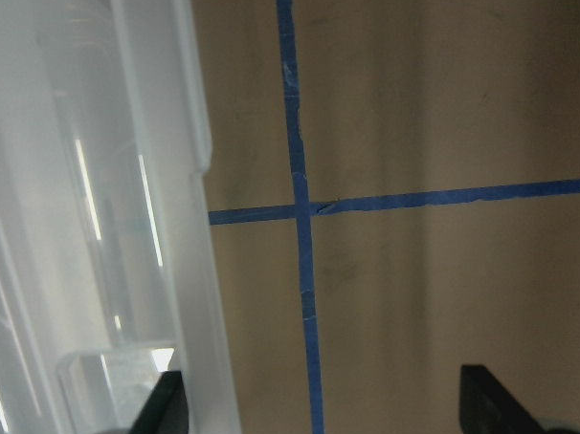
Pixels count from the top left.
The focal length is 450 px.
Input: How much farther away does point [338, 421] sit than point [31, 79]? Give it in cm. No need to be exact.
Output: 8cm
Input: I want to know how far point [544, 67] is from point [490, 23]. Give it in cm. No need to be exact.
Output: 5cm
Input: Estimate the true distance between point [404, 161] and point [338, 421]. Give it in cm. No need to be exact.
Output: 22cm
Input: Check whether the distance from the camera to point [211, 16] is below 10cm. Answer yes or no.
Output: no
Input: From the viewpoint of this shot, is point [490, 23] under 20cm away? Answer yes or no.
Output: no
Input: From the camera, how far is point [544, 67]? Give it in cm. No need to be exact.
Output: 28cm
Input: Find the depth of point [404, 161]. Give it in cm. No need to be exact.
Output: 30cm
